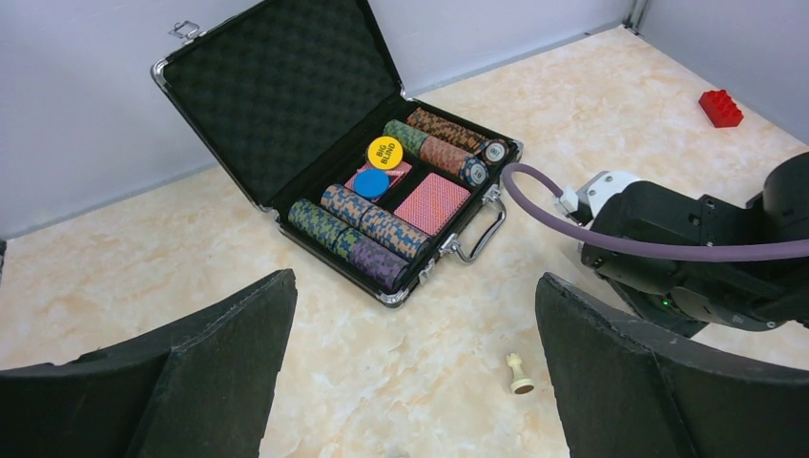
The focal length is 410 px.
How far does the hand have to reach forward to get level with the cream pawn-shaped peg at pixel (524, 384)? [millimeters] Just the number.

65

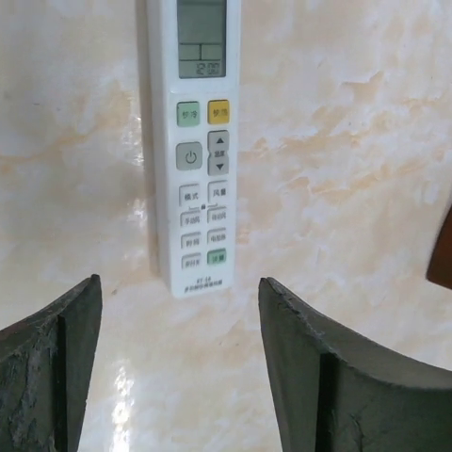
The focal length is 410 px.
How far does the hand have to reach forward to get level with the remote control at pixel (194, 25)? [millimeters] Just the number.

87

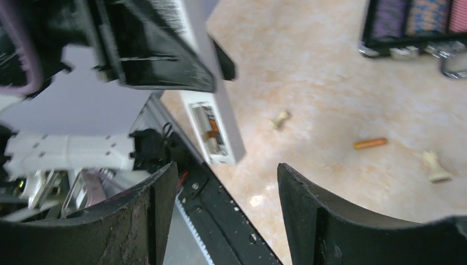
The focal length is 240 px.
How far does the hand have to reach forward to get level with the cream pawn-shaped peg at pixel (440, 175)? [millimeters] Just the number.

69

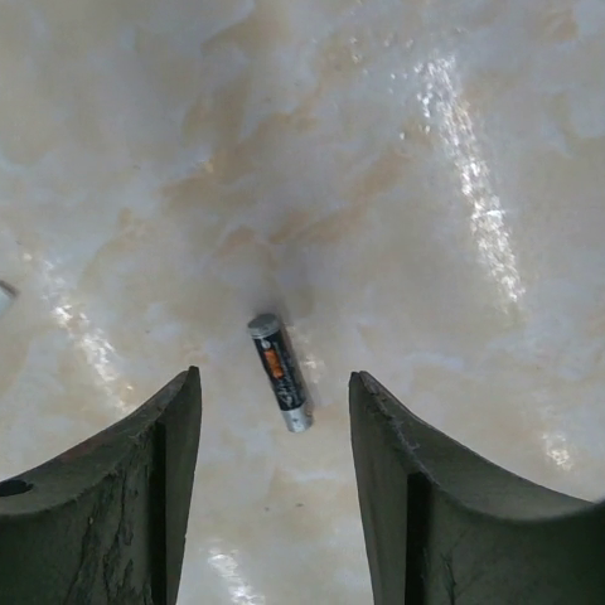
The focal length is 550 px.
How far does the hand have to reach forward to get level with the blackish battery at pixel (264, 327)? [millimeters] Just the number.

29

